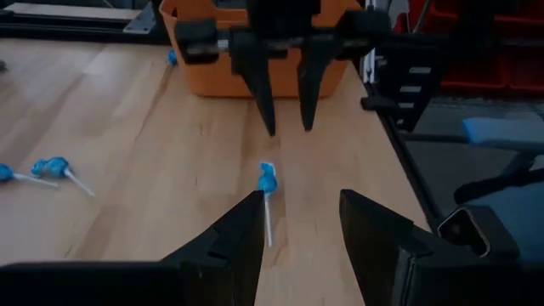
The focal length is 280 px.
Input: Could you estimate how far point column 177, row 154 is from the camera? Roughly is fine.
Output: Approximately 13 in
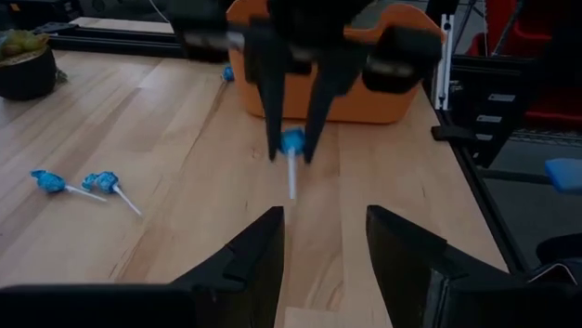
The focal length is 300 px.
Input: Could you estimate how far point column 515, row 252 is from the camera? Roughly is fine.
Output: Approximately 11 in
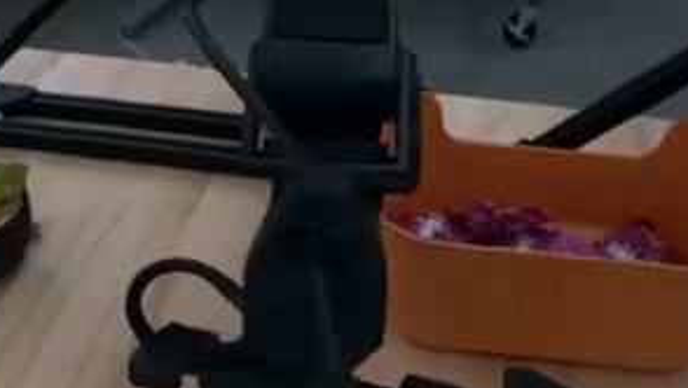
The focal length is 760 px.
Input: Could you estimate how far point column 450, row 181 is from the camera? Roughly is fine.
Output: Approximately 25 in
